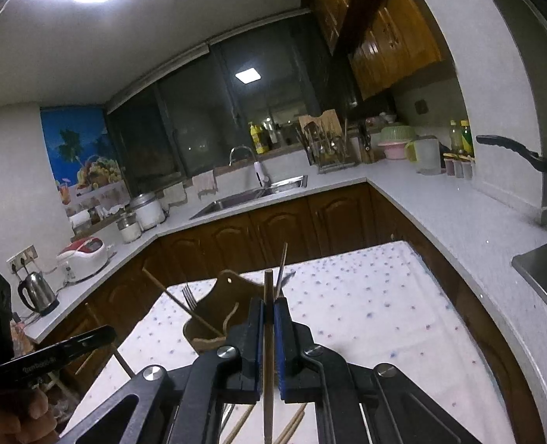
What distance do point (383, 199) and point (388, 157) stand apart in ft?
2.307

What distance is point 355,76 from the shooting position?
1.541m

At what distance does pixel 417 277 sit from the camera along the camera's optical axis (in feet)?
1.411

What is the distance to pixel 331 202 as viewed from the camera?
4.286 ft

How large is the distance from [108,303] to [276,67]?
6.857ft

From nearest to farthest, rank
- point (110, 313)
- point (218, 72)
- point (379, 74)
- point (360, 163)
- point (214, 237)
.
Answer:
1. point (110, 313)
2. point (379, 74)
3. point (214, 237)
4. point (360, 163)
5. point (218, 72)

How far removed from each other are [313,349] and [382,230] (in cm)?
119.5

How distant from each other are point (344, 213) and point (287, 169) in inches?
26.25

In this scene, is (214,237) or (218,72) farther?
(218,72)

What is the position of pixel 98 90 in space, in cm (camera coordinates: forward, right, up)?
(158.1, -164.1, 131.7)

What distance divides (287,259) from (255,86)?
145.1 cm

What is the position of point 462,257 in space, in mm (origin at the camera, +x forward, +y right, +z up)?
(360, 373, -59)

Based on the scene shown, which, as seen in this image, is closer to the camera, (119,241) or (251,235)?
(251,235)

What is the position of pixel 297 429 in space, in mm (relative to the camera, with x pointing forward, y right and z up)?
(226, 36, -272)

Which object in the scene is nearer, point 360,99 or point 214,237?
point 214,237

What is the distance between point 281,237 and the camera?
141.8 centimetres

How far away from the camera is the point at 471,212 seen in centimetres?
49.3

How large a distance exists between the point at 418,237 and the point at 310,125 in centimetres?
115.4

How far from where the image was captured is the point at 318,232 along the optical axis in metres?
1.372

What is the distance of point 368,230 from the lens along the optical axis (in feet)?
4.326

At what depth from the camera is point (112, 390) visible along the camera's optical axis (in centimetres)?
33.4

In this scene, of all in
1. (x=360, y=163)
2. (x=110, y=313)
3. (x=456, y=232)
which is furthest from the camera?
(x=360, y=163)

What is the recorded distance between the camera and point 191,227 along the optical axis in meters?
1.493
